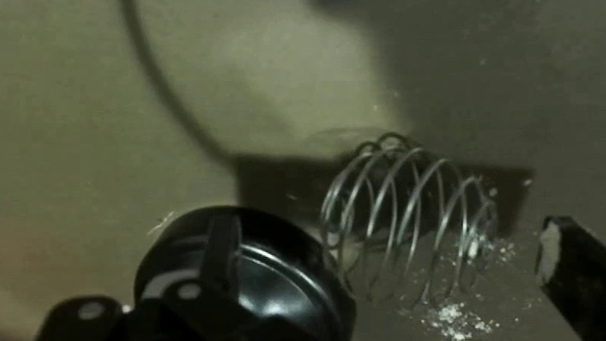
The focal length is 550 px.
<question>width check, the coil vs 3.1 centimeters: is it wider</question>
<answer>Yes.</answer>
